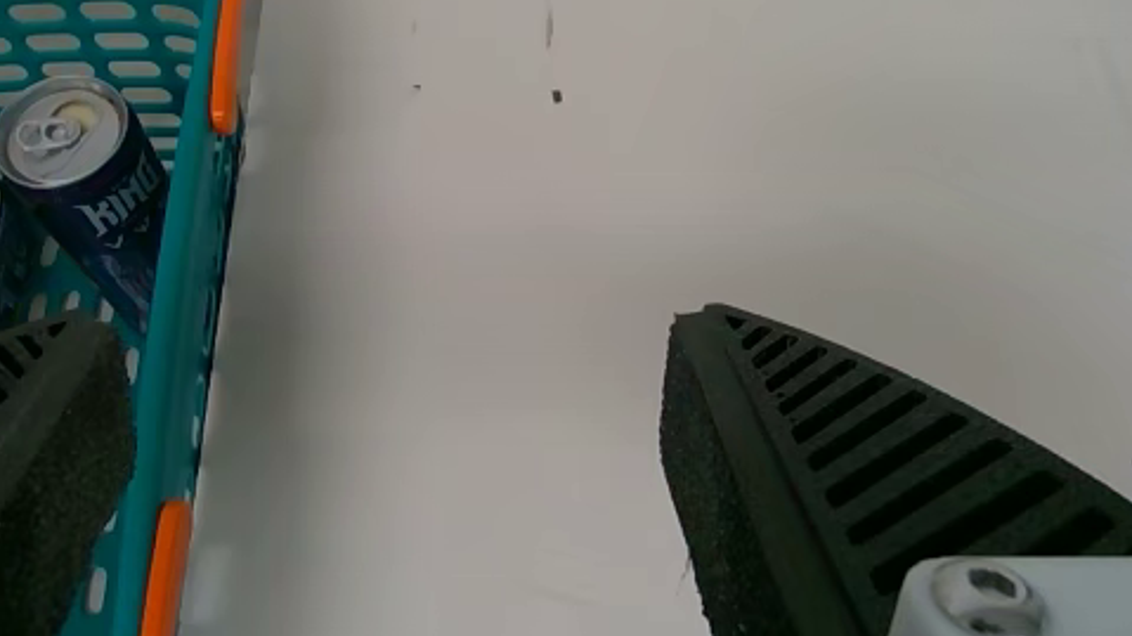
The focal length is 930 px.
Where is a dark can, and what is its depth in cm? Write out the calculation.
Position in the image: (72, 147)
Endpoints: (53, 235), (155, 153)
Size in pixels = sqrt((155 - 53)^2 + (235 - 153)^2) = 131 px
Real size ≈ 5.3 cm
Depth = focal length * real size / size in pixels = 930 * 5.3 / 131 = 37.6 cm
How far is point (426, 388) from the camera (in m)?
0.33
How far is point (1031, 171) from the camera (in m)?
0.36
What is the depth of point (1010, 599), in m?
0.07
